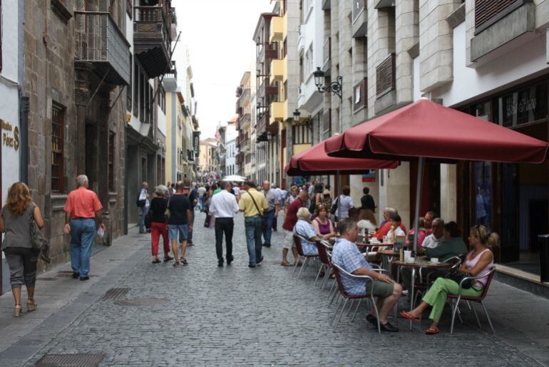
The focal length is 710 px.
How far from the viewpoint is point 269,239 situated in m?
19.6

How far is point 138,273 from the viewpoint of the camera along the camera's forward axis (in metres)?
13.5

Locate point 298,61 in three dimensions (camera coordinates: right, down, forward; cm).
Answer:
(140, -713, 4156)

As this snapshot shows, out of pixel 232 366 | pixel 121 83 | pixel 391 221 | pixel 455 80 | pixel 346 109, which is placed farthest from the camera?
pixel 346 109

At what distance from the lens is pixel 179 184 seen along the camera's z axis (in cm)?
1545

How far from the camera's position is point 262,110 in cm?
6081

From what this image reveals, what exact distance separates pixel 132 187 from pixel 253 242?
14.5 meters

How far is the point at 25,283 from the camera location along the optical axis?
9.08 meters

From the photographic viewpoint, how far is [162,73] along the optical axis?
1191 inches

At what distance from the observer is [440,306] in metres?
7.96

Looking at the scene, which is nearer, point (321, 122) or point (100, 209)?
point (100, 209)

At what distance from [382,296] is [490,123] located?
2549 mm

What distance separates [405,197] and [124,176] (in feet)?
29.2

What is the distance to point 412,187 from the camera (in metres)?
20.5

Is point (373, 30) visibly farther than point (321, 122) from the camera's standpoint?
No

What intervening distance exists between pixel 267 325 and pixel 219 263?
6242 millimetres

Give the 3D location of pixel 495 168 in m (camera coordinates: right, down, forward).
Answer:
(3.93, -0.27, 12.62)

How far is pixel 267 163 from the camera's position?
202 ft

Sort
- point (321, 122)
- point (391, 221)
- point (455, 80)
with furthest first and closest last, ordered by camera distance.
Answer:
point (321, 122) → point (455, 80) → point (391, 221)

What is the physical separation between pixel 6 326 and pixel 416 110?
5409 millimetres

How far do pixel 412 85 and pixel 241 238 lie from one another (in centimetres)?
770

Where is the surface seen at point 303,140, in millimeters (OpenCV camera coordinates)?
(1740, -2577, 42844)
